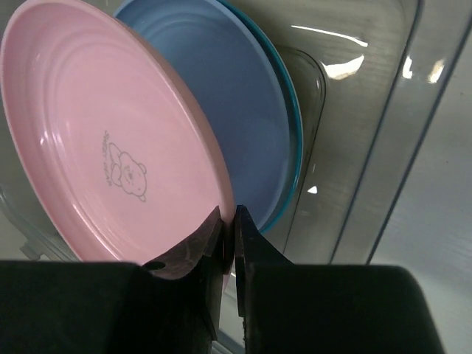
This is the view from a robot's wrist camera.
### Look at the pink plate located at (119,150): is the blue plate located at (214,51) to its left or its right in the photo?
right

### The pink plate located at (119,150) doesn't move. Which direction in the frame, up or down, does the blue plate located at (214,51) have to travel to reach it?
down

